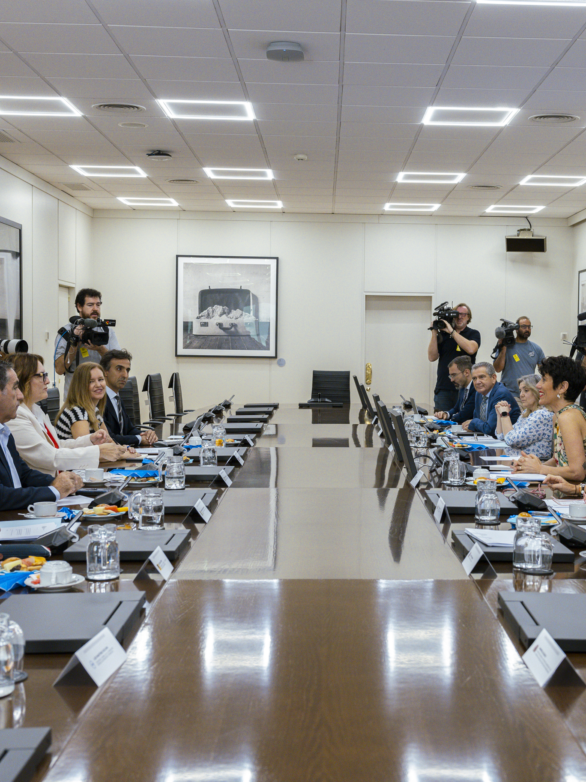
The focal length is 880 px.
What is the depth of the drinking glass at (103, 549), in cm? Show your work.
Edges: (103, 525), (103, 581)
True size ≈ 13.3 cm
Apparent size = 581 - 525 = 56 px
Distance from the camera = focal length * true size / apparent size = 880 * 13.3 / 56 = 209.0 cm
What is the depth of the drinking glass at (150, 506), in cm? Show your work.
Edges: (152, 488), (151, 530)
True size ≈ 12.4 cm
Apparent size = sqrt((152 - 151)^2 + (530 - 488)^2) = 42 px
Distance from the camera = focal length * true size / apparent size = 880 * 12.4 / 42 = 259.8 cm
